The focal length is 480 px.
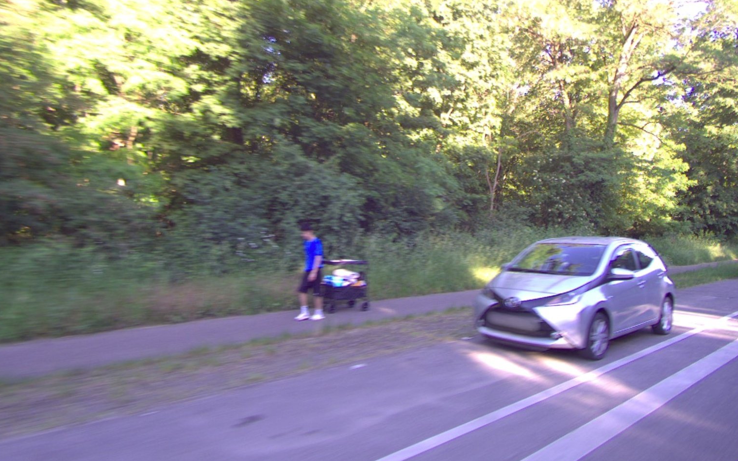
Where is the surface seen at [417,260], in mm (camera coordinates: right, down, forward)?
(1291, 788, 12994)

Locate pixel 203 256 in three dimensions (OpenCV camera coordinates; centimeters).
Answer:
(-322, 50, 931)

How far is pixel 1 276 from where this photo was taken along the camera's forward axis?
22.0 ft

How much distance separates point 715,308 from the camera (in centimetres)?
975

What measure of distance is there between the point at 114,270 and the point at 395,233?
756cm

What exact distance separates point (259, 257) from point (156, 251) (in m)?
2.19

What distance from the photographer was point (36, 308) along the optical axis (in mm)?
6913

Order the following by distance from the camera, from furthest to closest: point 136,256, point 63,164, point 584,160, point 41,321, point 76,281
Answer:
point 584,160, point 63,164, point 136,256, point 76,281, point 41,321

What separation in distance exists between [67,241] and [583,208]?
2169 centimetres

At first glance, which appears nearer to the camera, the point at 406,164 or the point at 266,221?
the point at 266,221

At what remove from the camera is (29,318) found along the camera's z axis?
679cm

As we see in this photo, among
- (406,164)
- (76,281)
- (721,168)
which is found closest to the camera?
(76,281)

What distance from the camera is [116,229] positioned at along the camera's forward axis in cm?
878

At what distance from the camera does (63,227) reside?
364 inches

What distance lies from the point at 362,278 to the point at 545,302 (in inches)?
174

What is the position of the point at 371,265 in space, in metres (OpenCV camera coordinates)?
(0.06, 0.81, 11.43)

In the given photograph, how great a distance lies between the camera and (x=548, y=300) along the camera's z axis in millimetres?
5861

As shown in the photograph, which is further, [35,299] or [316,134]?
[316,134]

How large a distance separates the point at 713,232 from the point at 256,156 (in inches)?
1348

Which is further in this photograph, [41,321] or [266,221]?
[266,221]

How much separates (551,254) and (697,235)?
31.7 metres

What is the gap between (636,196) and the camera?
29798 millimetres

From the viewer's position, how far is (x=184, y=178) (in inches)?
485
